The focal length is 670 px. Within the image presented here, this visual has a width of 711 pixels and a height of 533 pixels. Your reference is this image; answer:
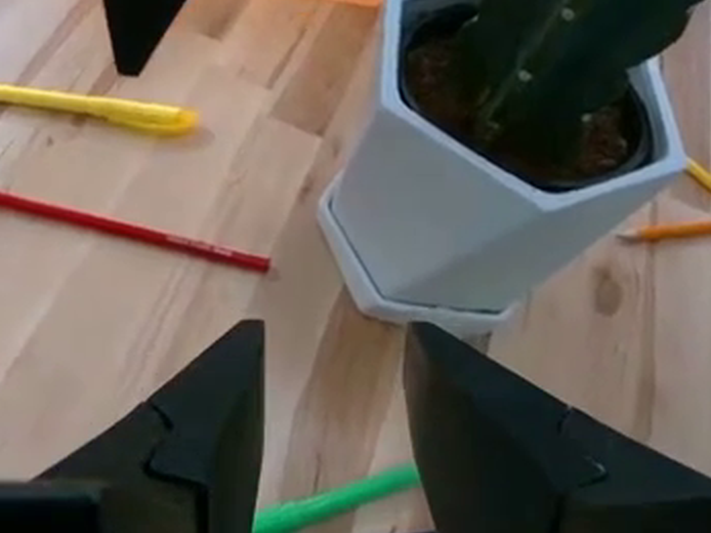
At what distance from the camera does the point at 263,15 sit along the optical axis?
462mm

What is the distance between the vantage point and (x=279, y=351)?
344mm

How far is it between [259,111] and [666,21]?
0.827ft

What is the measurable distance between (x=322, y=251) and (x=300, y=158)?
0.216ft

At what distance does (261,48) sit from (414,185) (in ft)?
0.721

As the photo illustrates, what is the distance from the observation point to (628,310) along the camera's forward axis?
0.422 meters

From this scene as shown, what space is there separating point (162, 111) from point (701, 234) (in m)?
0.365

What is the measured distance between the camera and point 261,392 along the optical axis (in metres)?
0.089

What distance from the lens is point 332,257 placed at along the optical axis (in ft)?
1.248

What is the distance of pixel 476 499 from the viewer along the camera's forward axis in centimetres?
8.1

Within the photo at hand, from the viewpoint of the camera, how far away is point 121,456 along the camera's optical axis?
0.200 ft

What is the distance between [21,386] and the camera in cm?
29.8

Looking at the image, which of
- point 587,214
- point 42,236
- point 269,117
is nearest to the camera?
point 587,214

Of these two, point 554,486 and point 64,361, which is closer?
point 554,486

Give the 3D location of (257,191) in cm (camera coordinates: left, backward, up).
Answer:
(5.9, -38.8, 4.4)

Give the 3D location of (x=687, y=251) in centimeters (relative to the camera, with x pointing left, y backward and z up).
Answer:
(-21.7, -46.0, 1.1)

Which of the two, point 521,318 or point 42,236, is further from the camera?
point 521,318

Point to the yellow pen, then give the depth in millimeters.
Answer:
(80, 107), 377 millimeters
